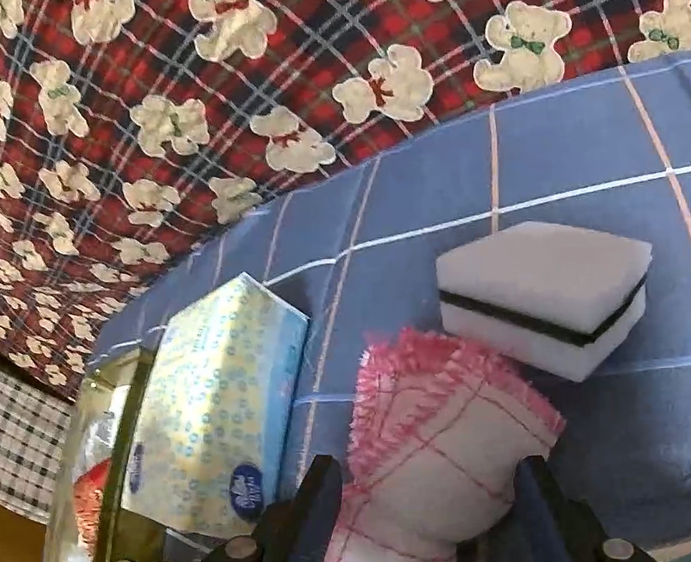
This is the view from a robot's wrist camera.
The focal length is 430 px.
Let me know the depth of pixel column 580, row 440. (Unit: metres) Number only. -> 0.114
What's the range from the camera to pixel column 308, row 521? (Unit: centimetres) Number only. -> 8.5
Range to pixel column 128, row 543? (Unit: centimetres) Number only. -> 21.9
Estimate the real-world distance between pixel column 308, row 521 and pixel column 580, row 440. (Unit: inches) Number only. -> 3.5
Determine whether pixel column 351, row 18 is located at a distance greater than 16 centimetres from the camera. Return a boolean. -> True
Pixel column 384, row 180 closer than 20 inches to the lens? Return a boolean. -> True
